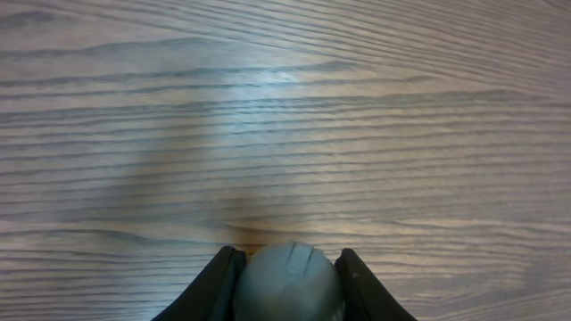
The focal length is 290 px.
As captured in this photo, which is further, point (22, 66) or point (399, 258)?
point (399, 258)

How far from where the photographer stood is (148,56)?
175 millimetres

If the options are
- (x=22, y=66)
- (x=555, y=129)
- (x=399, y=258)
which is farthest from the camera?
(x=555, y=129)

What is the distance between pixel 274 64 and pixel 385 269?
0.188 meters

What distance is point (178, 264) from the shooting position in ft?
0.638

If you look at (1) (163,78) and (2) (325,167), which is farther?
(2) (325,167)

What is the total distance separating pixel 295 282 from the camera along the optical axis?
77 mm

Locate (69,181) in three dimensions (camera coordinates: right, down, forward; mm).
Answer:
(-129, 12, 171)

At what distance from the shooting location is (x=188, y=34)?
180mm

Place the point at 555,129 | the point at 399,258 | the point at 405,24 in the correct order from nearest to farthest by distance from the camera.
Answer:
the point at 405,24, the point at 399,258, the point at 555,129

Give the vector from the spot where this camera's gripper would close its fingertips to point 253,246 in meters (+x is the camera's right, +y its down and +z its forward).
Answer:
(-0.023, 0.028, 0.113)

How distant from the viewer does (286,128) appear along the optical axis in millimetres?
204

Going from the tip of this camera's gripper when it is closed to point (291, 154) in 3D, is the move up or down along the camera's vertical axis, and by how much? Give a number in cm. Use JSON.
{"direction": "up", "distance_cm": 3.8}

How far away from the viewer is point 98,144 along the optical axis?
17.3 centimetres

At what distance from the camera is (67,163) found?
16.9 centimetres

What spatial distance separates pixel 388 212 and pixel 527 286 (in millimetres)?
196

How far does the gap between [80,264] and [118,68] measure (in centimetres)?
12.3

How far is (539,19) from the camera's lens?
258 mm

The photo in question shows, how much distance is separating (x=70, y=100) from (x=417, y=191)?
254 millimetres

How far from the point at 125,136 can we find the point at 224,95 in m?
0.066

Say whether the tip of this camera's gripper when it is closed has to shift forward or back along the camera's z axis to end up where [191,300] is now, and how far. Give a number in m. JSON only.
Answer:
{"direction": "back", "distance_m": 0.034}

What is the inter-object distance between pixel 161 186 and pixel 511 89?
30.4 centimetres

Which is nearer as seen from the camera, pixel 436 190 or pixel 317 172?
pixel 317 172

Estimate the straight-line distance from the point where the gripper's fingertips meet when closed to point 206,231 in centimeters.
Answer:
11.6

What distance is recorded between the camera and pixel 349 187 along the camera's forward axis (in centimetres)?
22.4

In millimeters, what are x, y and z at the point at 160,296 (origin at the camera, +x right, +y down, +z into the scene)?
(-85, 91, 193)

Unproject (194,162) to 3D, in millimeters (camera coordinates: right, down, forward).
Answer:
(-60, 1, 190)
